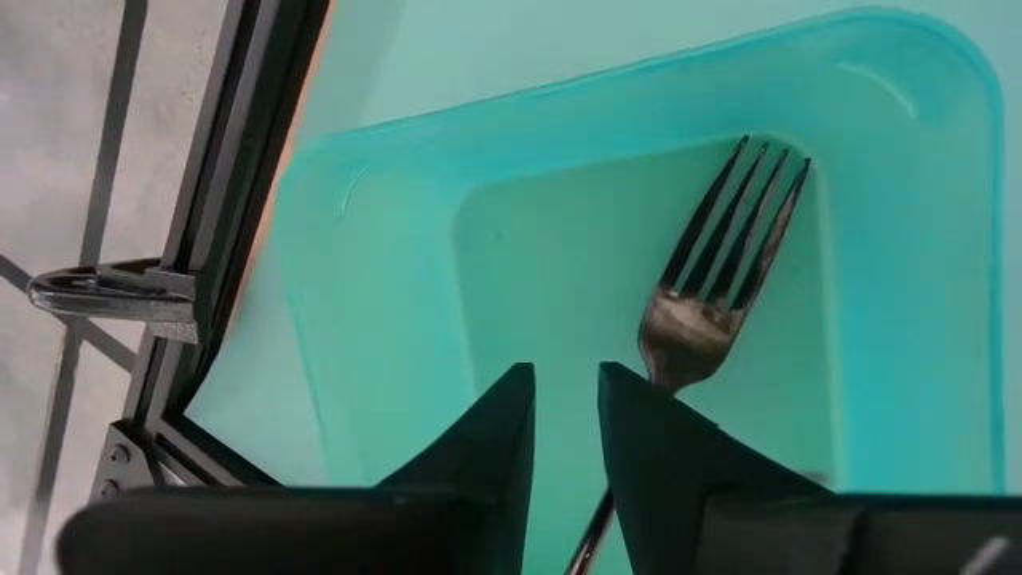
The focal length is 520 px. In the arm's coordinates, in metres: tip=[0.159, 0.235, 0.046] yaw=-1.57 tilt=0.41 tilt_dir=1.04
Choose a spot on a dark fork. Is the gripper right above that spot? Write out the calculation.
Dark fork: at (693, 318)
Where the gripper would land: (612, 329)
Error right in the picture ≈ 0.024 m
Error up in the picture ≈ 0.007 m
Picture right, in the arm's axes = (cos(yaw), sin(yaw)) = (cos(-1.57), sin(-1.57)) = (0.001, -1.000)
Picture up, in the arm's axes = (-sin(yaw), cos(yaw)) = (1.000, 0.001)
Move = error right * picture right + error up * picture up = 0.024 * (0.001, -1.000) + 0.007 * (1.000, 0.001) = (0.007, -0.024) m
Goal = tip + move = (0.159, 0.235) + (0.007, -0.024) = (0.166, 0.211) m
Length of the move = sqrt(0.007^2 + (-0.024)^2) = 0.025 m
Lined up (within 0.02 m)? 0.025 >= 0.02, so no
